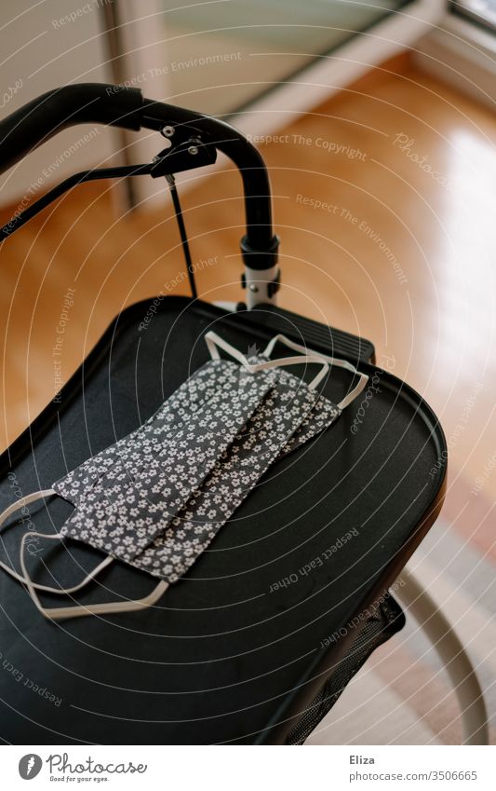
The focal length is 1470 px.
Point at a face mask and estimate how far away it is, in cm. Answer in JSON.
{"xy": [152, 427], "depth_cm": 112.2}
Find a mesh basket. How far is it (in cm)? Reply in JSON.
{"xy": [351, 664], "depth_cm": 115.6}
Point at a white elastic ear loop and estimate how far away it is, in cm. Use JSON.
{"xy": [85, 607], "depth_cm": 101.6}
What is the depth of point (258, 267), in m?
1.202
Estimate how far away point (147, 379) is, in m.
1.163
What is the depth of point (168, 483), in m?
1.082
